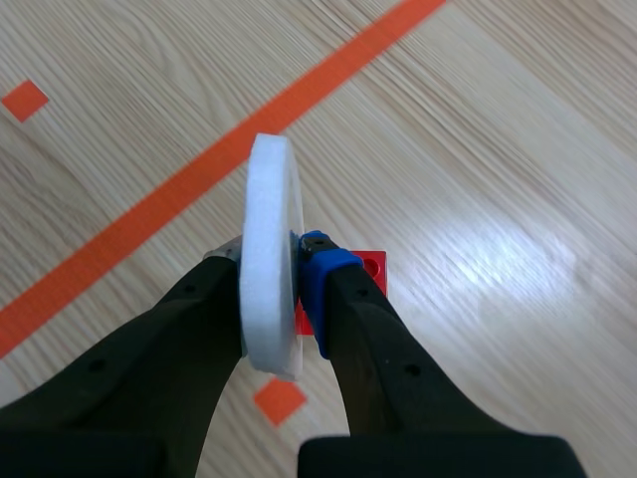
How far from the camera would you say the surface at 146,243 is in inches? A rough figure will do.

Approx. 8 inches.

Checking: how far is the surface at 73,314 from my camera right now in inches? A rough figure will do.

Approx. 8 inches.

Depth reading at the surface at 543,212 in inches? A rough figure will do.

Approx. 9 inches.

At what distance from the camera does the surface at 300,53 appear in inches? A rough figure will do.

Approx. 9 inches.

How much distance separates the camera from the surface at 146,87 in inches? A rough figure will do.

Approx. 9 inches.

